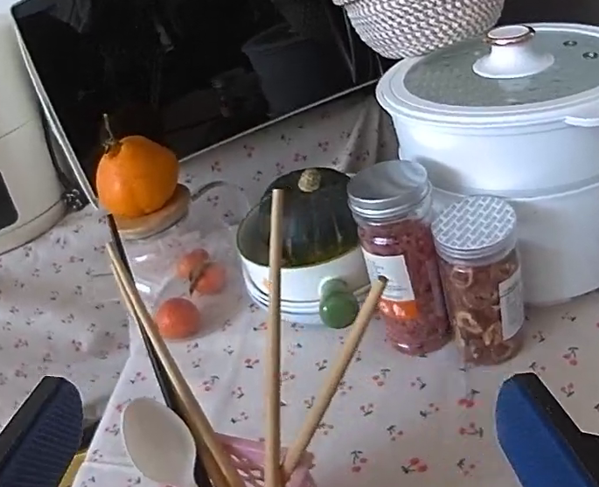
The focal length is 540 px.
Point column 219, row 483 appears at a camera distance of 27cm.
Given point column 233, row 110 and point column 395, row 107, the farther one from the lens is point column 233, row 110.
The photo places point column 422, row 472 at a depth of 33cm.
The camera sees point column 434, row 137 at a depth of 37cm.
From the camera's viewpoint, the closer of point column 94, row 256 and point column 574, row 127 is point column 574, row 127.
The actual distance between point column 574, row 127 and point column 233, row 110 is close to 39cm.
